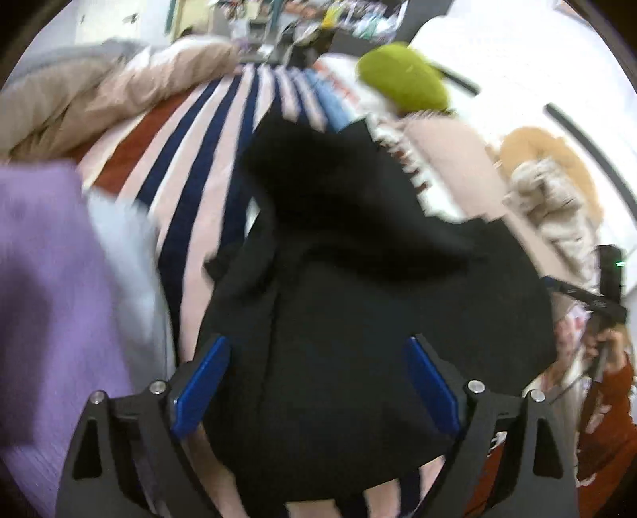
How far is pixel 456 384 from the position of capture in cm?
7.1

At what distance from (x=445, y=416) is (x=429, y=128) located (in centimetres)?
73.2

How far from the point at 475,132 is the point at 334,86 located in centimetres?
61.4

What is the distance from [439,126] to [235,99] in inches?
23.22

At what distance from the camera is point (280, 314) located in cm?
19.1

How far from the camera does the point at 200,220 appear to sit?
0.27 metres

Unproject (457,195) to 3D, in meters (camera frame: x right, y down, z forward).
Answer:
(0.314, -0.165, 0.465)

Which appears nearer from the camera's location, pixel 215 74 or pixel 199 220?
pixel 199 220

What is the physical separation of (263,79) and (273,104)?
1.062 feet

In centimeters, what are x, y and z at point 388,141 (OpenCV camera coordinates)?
(18.9, -34.0, 56.9)

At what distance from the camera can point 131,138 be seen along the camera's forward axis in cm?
32.2

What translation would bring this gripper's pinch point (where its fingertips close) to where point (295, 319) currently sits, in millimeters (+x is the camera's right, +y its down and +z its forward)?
(-17, 6, 61)

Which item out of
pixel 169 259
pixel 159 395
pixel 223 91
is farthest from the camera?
pixel 223 91

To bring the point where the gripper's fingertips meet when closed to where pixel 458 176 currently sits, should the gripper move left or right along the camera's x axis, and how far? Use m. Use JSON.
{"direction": "right", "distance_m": 0.333}

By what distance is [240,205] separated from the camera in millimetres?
301

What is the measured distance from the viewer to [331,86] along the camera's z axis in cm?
82.8

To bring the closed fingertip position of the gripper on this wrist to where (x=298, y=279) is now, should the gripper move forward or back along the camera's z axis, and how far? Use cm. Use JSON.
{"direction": "forward", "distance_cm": 8.0}

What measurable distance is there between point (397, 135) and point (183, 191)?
0.60 metres

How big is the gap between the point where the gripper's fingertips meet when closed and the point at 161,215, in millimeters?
251

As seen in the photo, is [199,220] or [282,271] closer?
[282,271]

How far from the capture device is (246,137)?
0.41 metres

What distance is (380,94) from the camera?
68.0cm

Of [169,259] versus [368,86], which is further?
[368,86]

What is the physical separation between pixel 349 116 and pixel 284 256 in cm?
62.5

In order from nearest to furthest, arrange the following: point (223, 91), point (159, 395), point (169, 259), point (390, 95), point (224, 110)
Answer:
1. point (159, 395)
2. point (169, 259)
3. point (224, 110)
4. point (223, 91)
5. point (390, 95)

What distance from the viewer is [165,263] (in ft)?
0.73

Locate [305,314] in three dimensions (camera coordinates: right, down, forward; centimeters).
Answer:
(-1.0, 3.7, 19.6)
